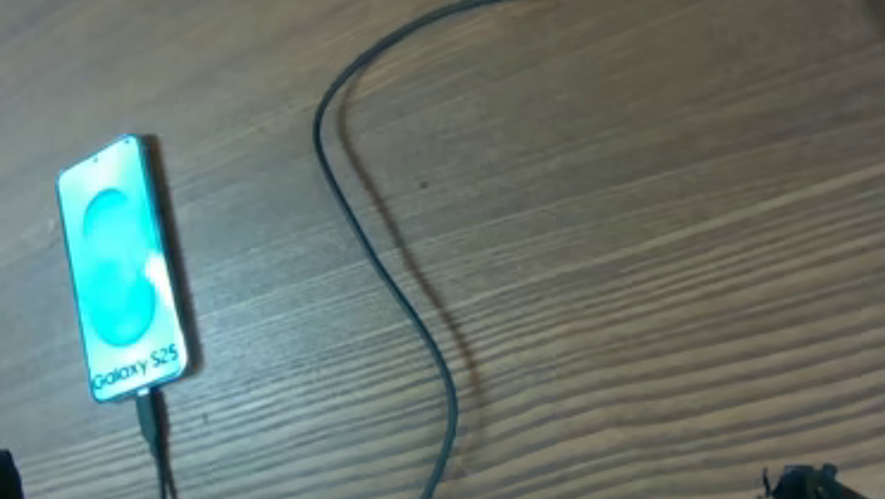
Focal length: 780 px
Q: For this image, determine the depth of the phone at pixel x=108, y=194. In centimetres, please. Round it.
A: The phone at pixel x=108, y=194 lies at roughly 45 centimetres from the camera.
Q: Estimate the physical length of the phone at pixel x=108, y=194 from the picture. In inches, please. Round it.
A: End to end, the phone at pixel x=108, y=194 spans about 6 inches.
